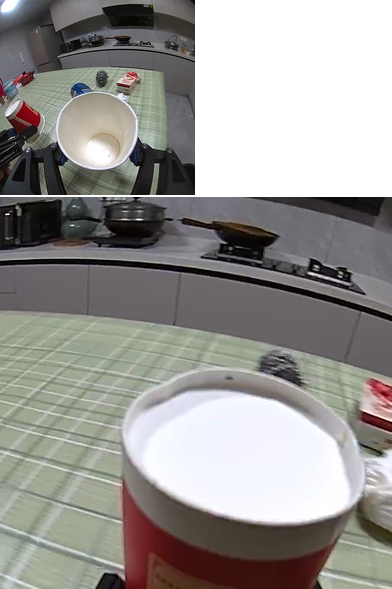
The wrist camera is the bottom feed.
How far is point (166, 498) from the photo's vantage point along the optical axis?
6.2 centimetres

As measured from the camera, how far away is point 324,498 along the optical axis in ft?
0.212

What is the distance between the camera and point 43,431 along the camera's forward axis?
0.313 m

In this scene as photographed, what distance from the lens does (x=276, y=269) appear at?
1602mm

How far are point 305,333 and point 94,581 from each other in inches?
61.04

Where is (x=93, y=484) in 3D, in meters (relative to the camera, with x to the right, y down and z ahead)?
(-0.074, 0.064, 0.262)

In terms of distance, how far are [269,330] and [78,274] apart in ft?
2.984

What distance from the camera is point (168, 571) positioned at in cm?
6.7

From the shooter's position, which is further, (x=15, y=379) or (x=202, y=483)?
(x=15, y=379)

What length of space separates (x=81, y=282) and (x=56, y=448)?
1.589m

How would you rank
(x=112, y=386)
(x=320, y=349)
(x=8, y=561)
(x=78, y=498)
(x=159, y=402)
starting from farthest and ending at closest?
(x=320, y=349)
(x=112, y=386)
(x=78, y=498)
(x=8, y=561)
(x=159, y=402)

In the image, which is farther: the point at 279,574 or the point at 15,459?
the point at 15,459

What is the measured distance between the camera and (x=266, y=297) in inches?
61.80

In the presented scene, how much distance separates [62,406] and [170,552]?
313 millimetres

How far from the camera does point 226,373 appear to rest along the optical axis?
0.320 feet

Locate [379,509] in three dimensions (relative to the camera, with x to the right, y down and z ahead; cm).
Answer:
(13.1, 7.7, 24.1)

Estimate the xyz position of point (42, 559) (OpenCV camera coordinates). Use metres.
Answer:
(-0.094, 0.095, 0.200)

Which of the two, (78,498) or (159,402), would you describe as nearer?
(159,402)

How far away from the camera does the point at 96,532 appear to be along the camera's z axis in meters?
0.224

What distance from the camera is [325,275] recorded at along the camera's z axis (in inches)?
66.14

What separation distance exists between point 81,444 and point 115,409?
6.2cm

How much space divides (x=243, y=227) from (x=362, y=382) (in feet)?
4.767

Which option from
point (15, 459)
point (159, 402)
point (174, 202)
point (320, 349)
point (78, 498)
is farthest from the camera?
point (174, 202)
